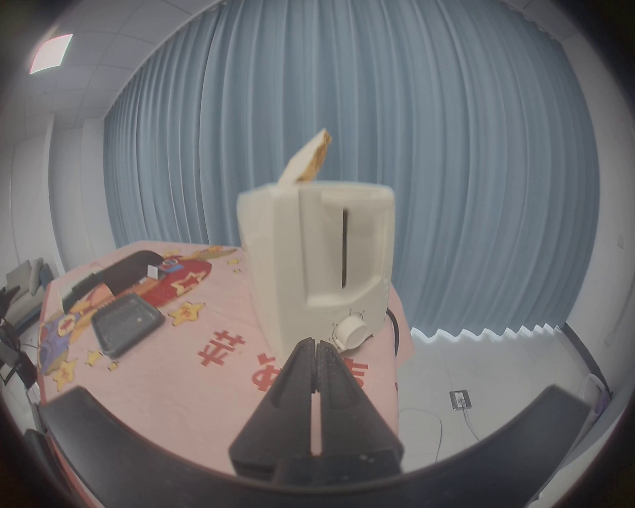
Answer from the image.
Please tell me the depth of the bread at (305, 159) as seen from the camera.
approximately 16.2 centimeters

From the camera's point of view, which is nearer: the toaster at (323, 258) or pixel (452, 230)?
the toaster at (323, 258)

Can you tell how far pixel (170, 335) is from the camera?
approximately 17.0 centimeters

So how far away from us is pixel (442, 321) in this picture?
approximately 94.8 centimeters

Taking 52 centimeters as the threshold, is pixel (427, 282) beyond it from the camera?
yep

